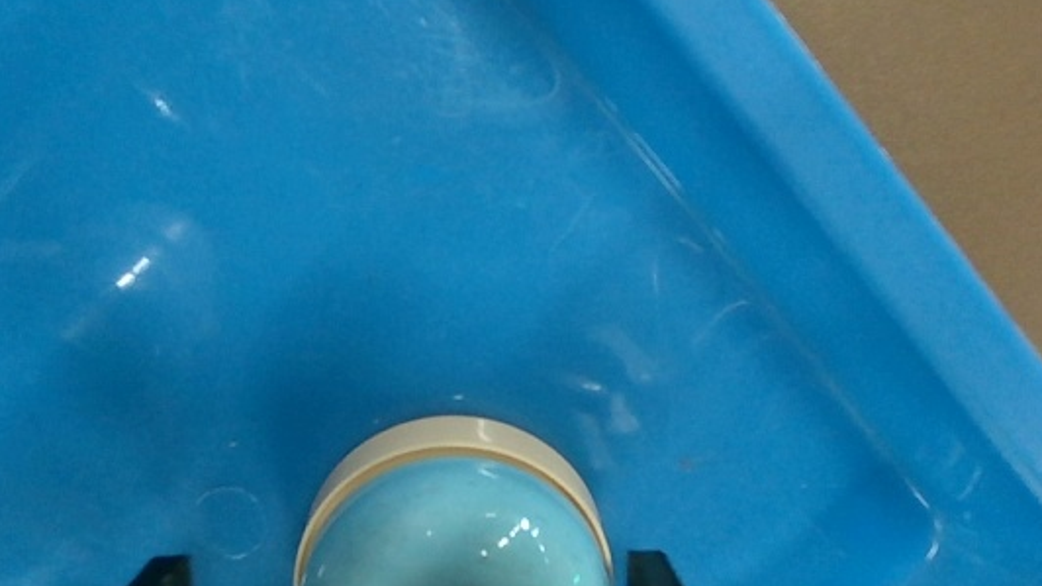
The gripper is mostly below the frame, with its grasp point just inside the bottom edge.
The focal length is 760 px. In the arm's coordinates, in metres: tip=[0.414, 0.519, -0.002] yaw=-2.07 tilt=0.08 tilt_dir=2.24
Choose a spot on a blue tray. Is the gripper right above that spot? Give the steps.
Blue tray: pixel (768, 73)
Spot straight below the gripper: (408, 569)
Offset right in the picture ≈ 0.059 m
Offset up in the picture ≈ 0.101 m
Picture right, in the arm's axes = (cos(yaw), sin(yaw)) = (cos(-2.07), sin(-2.07)) = (-0.479, -0.878)
Picture up, in the arm's axes = (-sin(yaw), cos(yaw)) = (0.878, -0.479)
Move = offset right · picture right + offset up · picture up = 0.059 · (-0.479, -0.878) + 0.101 · (0.878, -0.479) = (0.060, -0.100) m
New position = tip + move = (0.414, 0.519) + (0.060, -0.100) = (0.474, 0.419) m
Distance to move = √(0.060² + (-0.100)²) = 0.117 m
Lined up (within 0.02 m)? 0.117 ≥ 0.02, so no
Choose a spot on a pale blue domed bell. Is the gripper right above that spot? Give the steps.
Pale blue domed bell: pixel (455, 577)
Spot straight below the gripper: (408, 569)
Offset right in the picture ≈ 0.011 m
Offset up in the picture ≈ 0.018 m
Picture right, in the arm's axes = (cos(yaw), sin(yaw)) = (cos(-2.07), sin(-2.07)) = (-0.479, -0.878)
Picture up, in the arm's axes = (-sin(yaw), cos(yaw)) = (0.878, -0.479)
Move = offset right · picture right + offset up · picture up = 0.011 · (-0.479, -0.878) + 0.018 · (0.878, -0.479) = (0.011, -0.018) m
New position = tip + move = (0.414, 0.519) + (0.011, -0.018) = (0.425, 0.501) m
Distance to move = √(0.011² + (-0.018)²) = 0.021 m
Lined up (within 0.02 m)? 0.021 ≥ 0.02, so no
